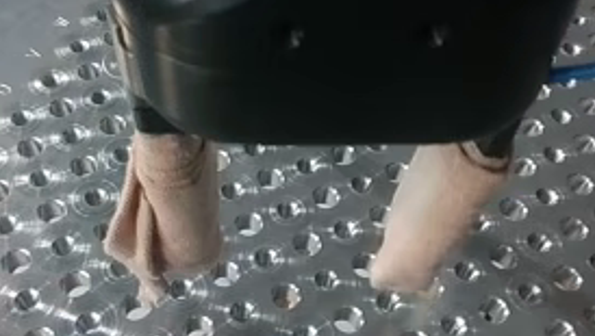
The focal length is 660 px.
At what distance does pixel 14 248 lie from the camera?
0.202m

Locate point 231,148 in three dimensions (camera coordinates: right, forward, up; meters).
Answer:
(-0.024, 0.234, 0.007)

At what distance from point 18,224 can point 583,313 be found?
179 millimetres

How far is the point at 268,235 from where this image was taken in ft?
0.699

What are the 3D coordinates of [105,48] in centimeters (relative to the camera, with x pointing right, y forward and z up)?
(-7.5, 25.8, 4.7)

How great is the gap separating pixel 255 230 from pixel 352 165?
0.143 feet

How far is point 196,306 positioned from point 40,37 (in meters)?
0.133

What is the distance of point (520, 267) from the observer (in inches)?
8.41

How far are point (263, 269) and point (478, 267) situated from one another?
0.226 ft

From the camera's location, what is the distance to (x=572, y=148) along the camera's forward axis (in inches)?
9.72

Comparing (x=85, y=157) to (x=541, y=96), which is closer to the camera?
(x=85, y=157)

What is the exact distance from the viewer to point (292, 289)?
20.2cm

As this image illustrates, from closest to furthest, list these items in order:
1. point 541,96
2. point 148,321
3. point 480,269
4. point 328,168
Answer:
point 148,321 → point 480,269 → point 328,168 → point 541,96

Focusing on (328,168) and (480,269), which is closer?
(480,269)

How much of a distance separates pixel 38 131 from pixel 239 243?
8.5cm

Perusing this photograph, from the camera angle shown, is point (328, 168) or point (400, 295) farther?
point (328, 168)

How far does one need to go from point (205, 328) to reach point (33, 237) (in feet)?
0.207

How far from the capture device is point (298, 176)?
0.229 m

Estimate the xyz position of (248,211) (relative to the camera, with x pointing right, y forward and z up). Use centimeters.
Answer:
(-1.6, 21.8, -1.4)

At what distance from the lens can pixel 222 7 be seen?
77mm

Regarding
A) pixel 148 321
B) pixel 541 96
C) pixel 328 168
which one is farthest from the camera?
pixel 541 96

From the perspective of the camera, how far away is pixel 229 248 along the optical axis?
209 millimetres

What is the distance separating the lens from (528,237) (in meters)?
0.221
